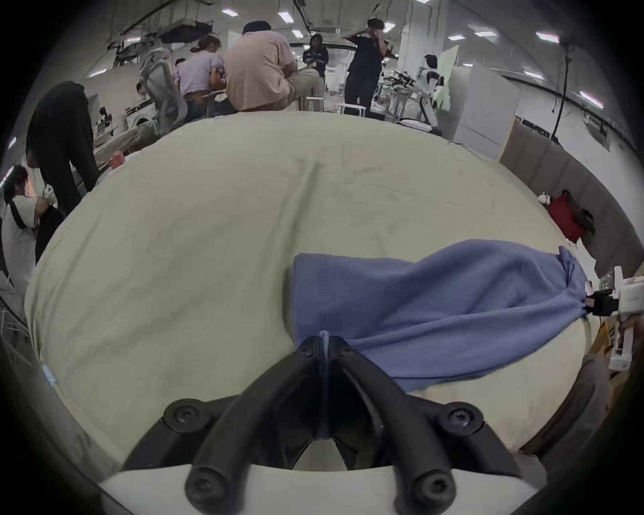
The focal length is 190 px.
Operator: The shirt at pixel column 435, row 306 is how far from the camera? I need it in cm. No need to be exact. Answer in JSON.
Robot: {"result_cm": 13}
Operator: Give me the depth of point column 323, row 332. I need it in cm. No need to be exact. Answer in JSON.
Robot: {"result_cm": 11}
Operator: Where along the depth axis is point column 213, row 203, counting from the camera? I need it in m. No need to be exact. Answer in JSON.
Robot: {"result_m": 0.20}
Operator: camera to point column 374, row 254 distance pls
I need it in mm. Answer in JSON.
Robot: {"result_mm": 165}
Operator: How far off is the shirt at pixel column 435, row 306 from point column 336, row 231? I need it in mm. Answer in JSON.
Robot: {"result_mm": 110}
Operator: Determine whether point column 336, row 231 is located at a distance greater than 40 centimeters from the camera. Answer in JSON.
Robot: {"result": false}
